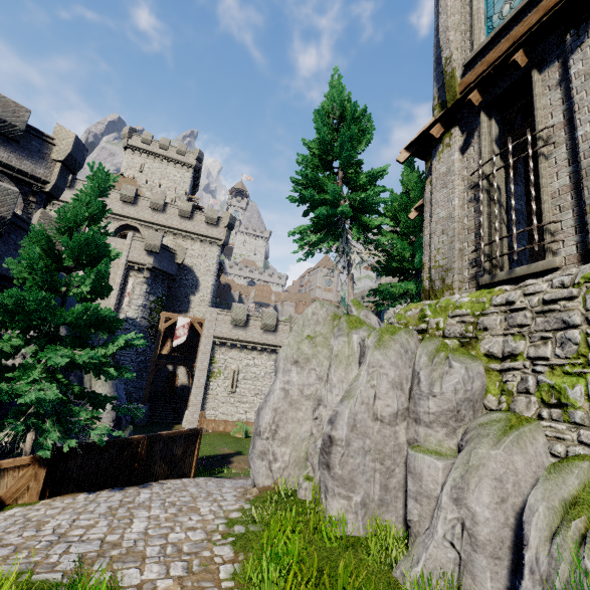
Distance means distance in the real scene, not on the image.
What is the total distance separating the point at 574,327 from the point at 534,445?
2.05 m

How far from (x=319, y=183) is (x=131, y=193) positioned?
28.4 m

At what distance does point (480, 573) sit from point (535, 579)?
83 centimetres

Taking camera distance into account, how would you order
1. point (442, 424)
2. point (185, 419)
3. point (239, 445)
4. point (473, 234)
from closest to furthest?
point (442, 424), point (473, 234), point (239, 445), point (185, 419)

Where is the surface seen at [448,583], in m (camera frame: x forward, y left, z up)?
(4.03, -1.94, -3.64)

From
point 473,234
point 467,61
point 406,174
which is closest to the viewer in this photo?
point 473,234

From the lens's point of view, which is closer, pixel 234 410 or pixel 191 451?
pixel 191 451

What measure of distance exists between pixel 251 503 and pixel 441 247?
8132 mm

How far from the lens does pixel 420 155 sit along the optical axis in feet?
37.8

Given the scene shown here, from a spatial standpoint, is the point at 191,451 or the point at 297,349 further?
the point at 191,451

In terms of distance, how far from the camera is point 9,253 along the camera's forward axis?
13.7 metres

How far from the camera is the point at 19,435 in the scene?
31.0 feet

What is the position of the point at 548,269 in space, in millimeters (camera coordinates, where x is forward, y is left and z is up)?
(6327, -5029, 498)

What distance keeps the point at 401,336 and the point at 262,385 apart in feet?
83.1

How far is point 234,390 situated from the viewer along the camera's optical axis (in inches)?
1187

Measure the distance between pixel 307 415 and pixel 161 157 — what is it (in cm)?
5209

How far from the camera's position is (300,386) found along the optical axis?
10252 millimetres

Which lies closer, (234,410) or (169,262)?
(234,410)

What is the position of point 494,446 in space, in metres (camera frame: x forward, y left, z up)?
(4.97, -3.10, -2.36)

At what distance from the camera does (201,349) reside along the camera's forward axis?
29466mm

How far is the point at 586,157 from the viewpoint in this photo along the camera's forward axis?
19.6 ft

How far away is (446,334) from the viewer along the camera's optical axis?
7.73m

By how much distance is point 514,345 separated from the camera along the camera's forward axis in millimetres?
6150
